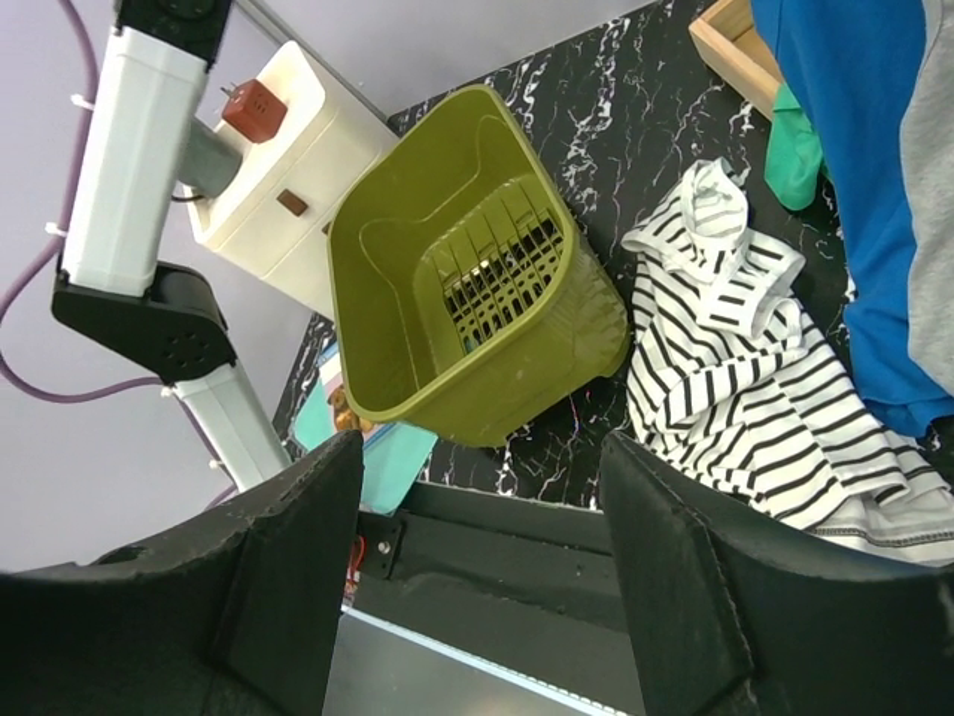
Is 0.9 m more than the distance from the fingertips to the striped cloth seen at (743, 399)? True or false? true
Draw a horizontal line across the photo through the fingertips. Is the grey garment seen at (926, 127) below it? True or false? False.
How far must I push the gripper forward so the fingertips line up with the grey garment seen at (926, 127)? Roughly 0.23 m.
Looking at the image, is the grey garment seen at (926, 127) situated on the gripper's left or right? Looks like right.
